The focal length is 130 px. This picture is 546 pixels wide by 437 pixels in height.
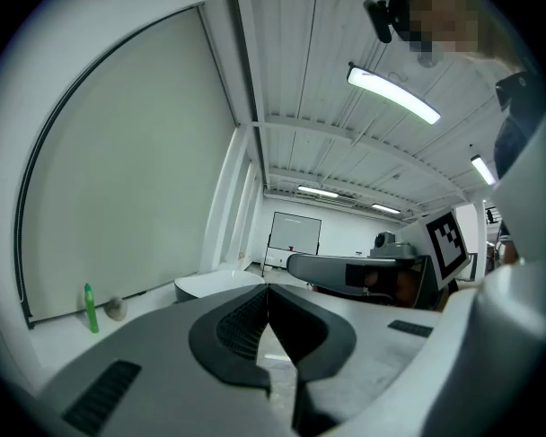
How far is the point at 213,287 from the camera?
1.284 metres

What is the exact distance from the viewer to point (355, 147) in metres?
2.244

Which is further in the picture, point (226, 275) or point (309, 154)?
point (309, 154)

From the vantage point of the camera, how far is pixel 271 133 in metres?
2.376

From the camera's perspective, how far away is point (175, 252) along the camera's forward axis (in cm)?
106.1

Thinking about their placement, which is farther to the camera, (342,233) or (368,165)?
(342,233)

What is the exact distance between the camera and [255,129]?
7.160 ft

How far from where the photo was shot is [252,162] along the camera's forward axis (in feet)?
9.773

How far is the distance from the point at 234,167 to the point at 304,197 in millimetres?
3140

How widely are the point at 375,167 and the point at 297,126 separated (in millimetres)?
2119

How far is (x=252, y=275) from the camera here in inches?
70.75

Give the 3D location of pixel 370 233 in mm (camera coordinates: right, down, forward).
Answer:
(3469, 550, 4282)

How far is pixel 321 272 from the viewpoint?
11.4 centimetres

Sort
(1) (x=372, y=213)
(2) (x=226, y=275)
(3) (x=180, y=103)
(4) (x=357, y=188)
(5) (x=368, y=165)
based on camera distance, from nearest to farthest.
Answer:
(3) (x=180, y=103)
(2) (x=226, y=275)
(5) (x=368, y=165)
(4) (x=357, y=188)
(1) (x=372, y=213)

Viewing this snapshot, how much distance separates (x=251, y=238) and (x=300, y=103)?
3335 mm

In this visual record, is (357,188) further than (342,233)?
No

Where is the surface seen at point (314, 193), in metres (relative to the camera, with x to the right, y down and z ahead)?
(1.341, -0.805, 4.233)

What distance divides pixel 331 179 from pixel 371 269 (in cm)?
398.9

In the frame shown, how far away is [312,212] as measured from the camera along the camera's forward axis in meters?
4.468

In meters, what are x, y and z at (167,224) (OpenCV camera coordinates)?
(-0.847, 0.054, 0.922)

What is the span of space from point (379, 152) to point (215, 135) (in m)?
2.592

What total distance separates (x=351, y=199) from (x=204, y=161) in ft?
14.188

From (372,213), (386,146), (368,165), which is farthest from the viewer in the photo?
(372,213)
